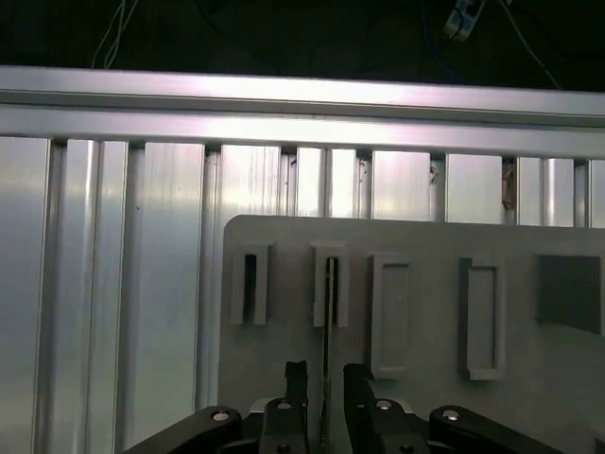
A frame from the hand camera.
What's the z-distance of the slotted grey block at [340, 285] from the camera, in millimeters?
That's 167 millimeters.

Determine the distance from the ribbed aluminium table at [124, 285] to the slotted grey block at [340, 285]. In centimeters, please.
Best guess: 11.2 centimeters.

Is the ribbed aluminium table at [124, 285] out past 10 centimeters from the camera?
Yes.

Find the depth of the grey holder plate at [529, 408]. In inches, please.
Looks like 7.4 inches.

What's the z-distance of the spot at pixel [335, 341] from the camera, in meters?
The spot at pixel [335, 341] sits about 0.186 meters away.

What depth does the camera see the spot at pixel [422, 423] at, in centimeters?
Estimated at 10.8 centimeters.

